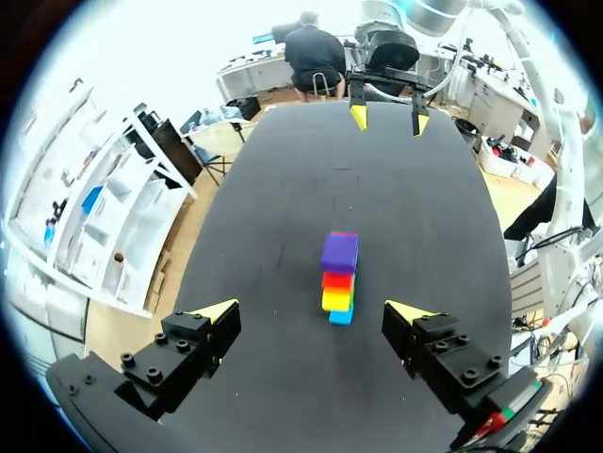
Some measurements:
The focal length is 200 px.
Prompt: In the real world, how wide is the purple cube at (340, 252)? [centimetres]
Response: 3.5 cm

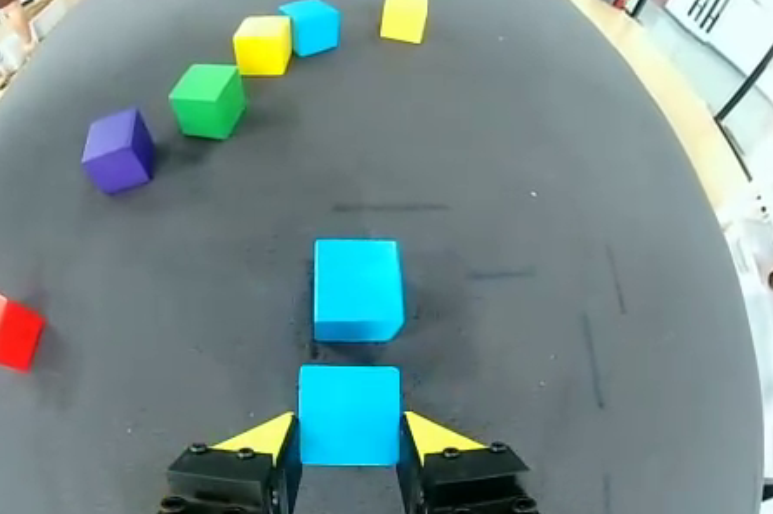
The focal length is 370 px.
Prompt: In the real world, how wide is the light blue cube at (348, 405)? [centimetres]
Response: 2.9 cm

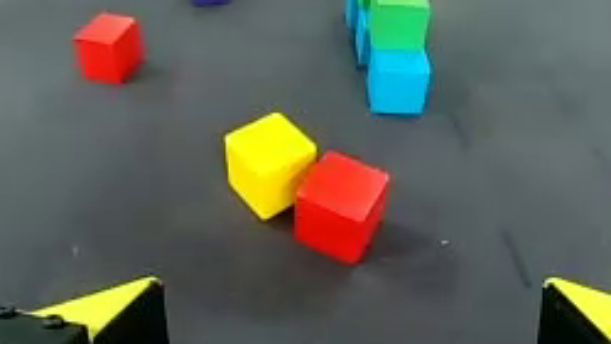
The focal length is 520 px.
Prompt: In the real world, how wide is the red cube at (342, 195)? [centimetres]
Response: 3.4 cm

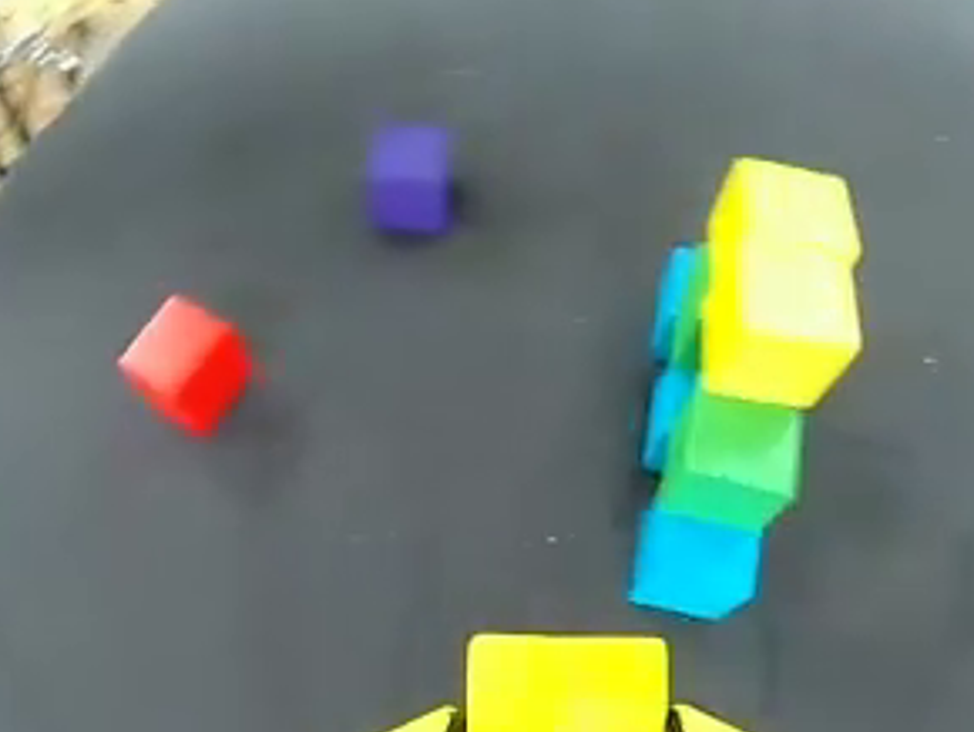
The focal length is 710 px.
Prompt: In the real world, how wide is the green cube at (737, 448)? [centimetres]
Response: 3.2 cm

